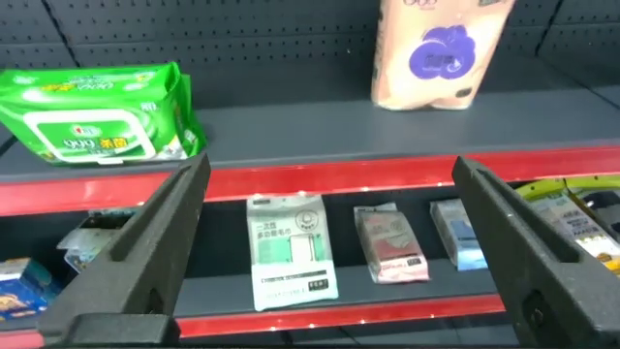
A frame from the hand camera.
**Question:** how far is it the standing pack near (x=441, y=53) to the spot at pixel (x=33, y=275)
I need it in centimetres.
**Answer:** My estimate is 94.5 cm.

**Question:** Using depth, how far is the spot at pixel (x=354, y=232) from the spot at pixel (x=178, y=150), in centimetres?
**Answer:** 52.4 cm

**Question:** The standing pack near (x=441, y=53) is less than 20 cm from camera, true?
**Answer:** No

**Question:** Find the distance between the spot at pixel (x=216, y=277) and the camera. I need it in centimetres.
**Answer:** I'd say 76.4 cm.

**Question:** Compute the depth of the spot at pixel (x=354, y=232) in camera coordinates. I need it in centimetres.
**Answer:** Approximately 80.2 cm.

**Question:** Could you figure out which of the spot at pixel (x=315, y=28) and the spot at pixel (x=293, y=117) is farther away?
**Answer:** The spot at pixel (x=315, y=28) is the farther one.

